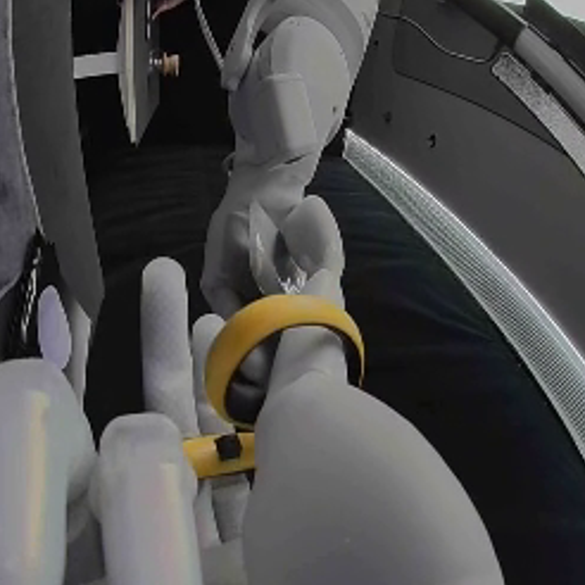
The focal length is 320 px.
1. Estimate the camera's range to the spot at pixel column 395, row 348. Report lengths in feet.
Roughly 4.0 ft from the viewpoint.
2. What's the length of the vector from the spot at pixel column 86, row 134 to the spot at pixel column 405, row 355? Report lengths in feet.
roughly 8.6 ft
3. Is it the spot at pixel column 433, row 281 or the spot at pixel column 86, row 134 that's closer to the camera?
Closer: the spot at pixel column 433, row 281
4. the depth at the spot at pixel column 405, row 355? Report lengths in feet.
3.9 ft from the camera.
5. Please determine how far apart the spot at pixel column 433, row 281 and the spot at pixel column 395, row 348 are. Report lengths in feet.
Approximately 2.1 ft.
